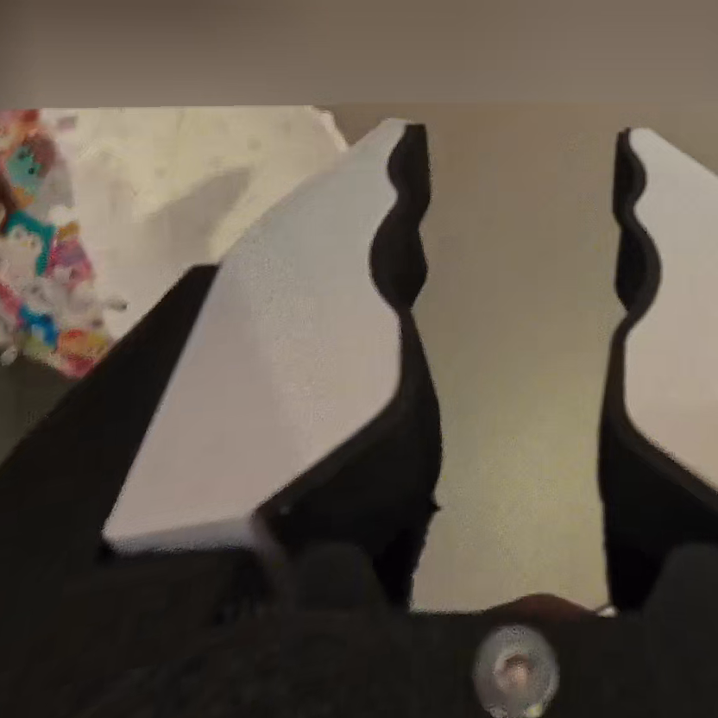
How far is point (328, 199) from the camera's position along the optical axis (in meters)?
0.104

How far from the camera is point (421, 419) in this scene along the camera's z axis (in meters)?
0.083

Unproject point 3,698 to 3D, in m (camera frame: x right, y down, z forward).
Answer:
(-0.024, 0.023, 0.065)

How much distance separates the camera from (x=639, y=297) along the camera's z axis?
85 millimetres

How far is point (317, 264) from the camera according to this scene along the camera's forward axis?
95 mm

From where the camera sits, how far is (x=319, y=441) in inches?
2.98

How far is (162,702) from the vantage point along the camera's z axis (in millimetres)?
58

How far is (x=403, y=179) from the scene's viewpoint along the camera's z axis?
0.366 ft

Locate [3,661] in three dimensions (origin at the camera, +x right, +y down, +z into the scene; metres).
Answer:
(-0.025, 0.021, 0.067)

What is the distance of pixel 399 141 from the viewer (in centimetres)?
11.4

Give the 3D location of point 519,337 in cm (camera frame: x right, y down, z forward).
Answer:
(8.0, -1.2, 34.1)

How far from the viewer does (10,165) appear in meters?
0.215
